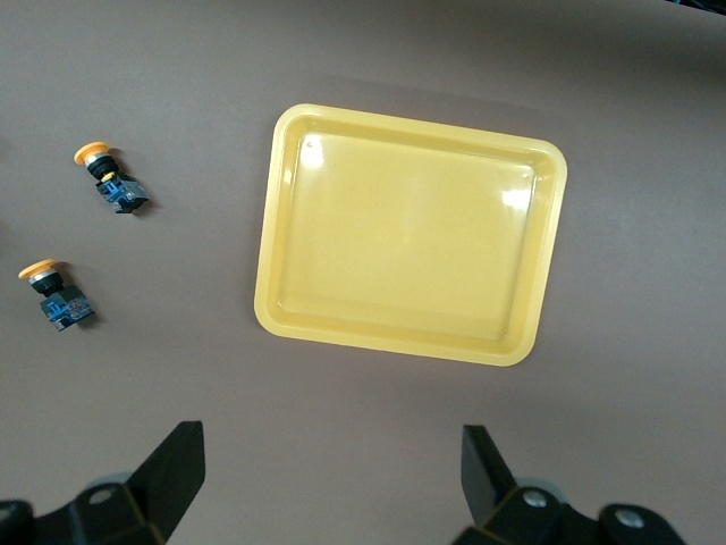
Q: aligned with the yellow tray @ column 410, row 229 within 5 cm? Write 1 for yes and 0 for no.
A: 0
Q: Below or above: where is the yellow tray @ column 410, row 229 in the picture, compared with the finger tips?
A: above
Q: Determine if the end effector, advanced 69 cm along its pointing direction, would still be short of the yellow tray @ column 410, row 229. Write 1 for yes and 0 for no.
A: 0
